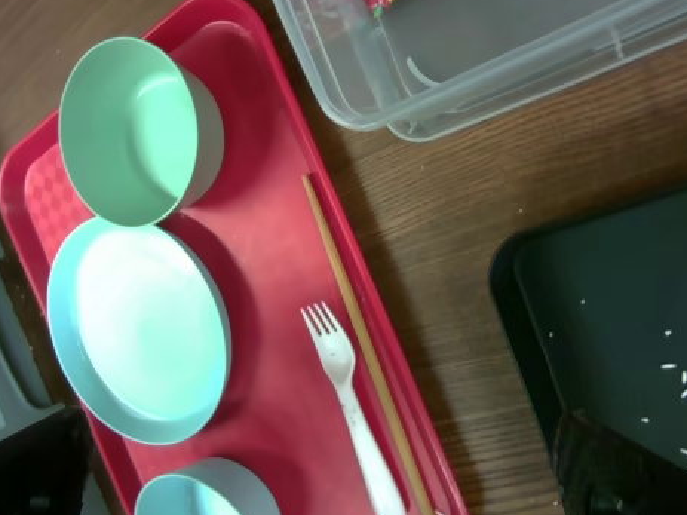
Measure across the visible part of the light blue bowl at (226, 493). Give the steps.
Actual size ≈ 9.4 cm
Edge pixels: (143, 490), (267, 490)
Size in the image = 267 - 143 = 124 px
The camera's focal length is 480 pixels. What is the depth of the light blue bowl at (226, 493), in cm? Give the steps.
Distance = focal length × actual size / size in the image = 480 × 9.4 / 124 = 36.4 cm
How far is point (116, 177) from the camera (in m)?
0.348
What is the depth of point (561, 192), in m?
0.252
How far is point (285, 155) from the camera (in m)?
0.312
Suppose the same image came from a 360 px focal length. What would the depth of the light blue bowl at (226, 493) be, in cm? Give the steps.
Distance = focal length × actual size / size in the image = 360 × 9.4 / 124 = 27.3 cm
